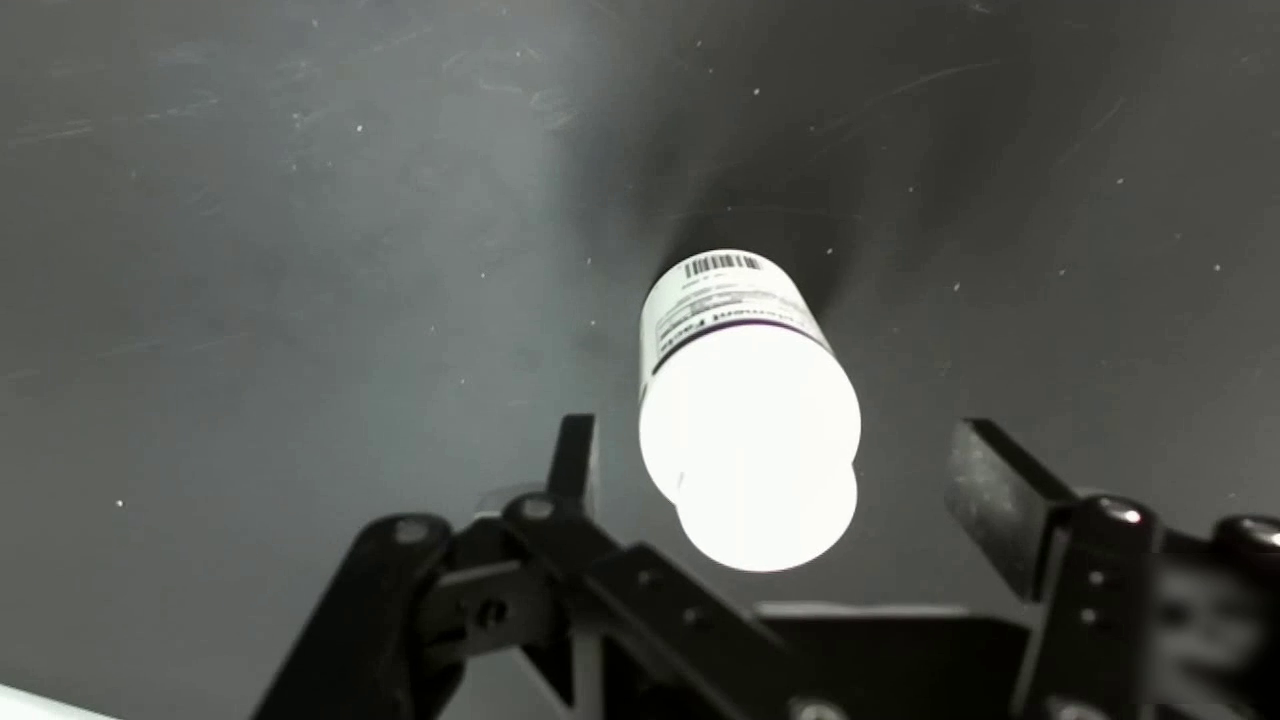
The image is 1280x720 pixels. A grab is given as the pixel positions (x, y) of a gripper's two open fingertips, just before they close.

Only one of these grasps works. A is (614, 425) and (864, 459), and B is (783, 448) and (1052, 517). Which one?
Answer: A

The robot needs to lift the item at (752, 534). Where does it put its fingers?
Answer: [[593, 392], [895, 444]]

